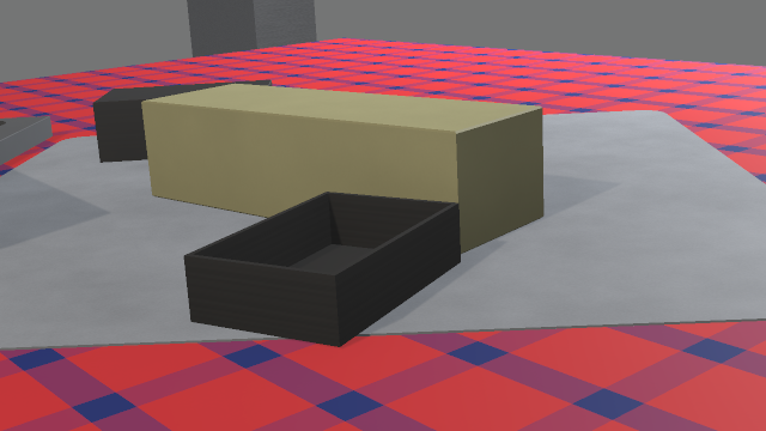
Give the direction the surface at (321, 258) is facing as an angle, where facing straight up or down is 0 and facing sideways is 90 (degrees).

1

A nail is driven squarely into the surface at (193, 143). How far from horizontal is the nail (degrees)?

0

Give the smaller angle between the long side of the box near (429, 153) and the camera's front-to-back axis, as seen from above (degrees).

49

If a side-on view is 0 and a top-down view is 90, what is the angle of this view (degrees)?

15

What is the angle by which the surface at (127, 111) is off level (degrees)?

90

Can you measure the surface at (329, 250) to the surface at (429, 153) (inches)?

2

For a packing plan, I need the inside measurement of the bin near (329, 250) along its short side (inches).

2

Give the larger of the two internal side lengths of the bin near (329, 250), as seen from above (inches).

3

